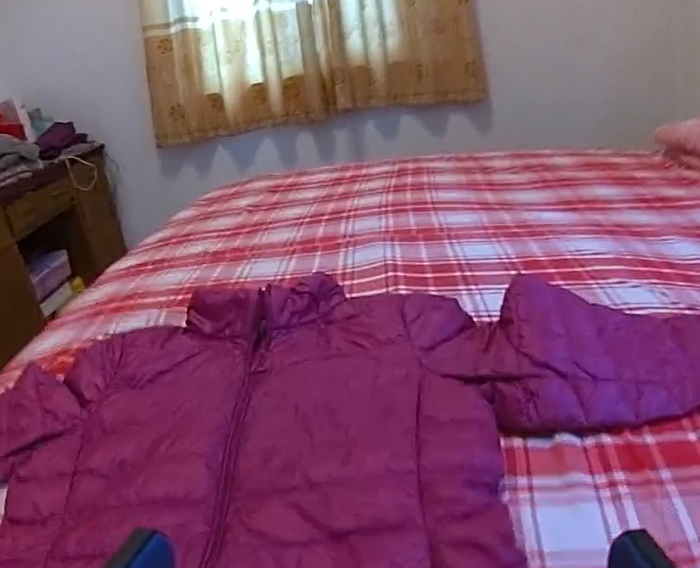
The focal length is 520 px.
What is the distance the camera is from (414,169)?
139.4cm

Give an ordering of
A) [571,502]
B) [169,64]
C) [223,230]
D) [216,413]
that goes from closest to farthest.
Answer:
[571,502] → [216,413] → [223,230] → [169,64]

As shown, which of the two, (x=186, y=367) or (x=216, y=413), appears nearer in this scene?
(x=216, y=413)

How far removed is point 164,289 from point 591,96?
2.120m

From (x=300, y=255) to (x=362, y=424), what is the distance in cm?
53.1

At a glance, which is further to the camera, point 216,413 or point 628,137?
point 628,137

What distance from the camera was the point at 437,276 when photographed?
724mm

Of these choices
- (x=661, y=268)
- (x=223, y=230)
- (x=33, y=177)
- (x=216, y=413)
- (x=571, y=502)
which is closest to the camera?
(x=571, y=502)

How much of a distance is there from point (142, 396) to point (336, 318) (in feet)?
0.709

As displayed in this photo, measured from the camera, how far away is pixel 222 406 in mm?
421

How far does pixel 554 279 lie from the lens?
26.40 inches

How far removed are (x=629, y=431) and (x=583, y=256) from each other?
43.4 cm

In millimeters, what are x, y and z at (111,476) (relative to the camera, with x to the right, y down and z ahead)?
(-183, 137, 352)

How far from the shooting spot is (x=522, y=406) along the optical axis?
377 mm

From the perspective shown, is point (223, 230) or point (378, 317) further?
point (223, 230)

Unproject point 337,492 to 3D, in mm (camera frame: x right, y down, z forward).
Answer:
(-8, 126, 306)

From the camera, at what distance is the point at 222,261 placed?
3.000ft

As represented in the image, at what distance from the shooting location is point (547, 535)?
27.9cm

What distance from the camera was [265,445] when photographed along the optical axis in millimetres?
360

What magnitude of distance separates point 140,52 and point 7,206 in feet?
3.302

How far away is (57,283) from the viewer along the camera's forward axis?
203.2 centimetres

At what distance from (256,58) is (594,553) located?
91.67 inches

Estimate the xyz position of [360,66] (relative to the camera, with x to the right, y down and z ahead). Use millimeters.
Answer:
(33, -958, 2181)
